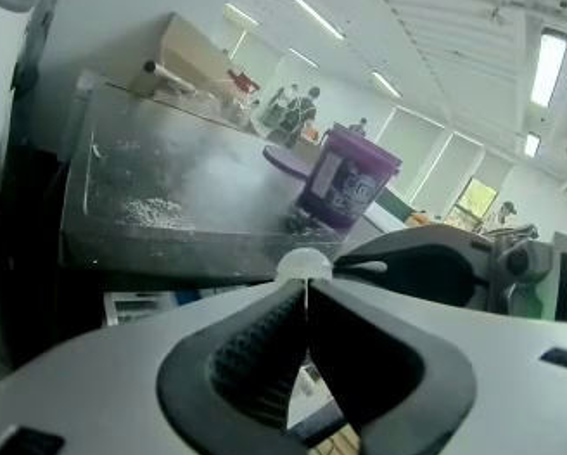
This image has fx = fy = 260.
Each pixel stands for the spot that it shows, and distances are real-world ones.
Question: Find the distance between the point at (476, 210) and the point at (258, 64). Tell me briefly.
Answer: Approximately 5.15 metres.

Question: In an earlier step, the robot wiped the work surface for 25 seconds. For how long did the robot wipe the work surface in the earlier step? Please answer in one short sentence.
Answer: The robot wiped the work surface for 25 seconds.

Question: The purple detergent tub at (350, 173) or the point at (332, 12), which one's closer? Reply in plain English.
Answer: The purple detergent tub at (350, 173), by the look of it.

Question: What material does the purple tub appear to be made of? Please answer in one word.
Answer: Plastic

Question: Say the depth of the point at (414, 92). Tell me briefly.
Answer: Depth: 3.74 metres.

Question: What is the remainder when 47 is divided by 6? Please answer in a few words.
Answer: The remainder is 5

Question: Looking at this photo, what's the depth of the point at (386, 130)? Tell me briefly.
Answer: Somewhere near 4.23 metres.

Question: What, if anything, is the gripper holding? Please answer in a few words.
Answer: Nothing at all

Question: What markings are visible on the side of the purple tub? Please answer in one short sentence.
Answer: The tub bears pale printed markings on its side.

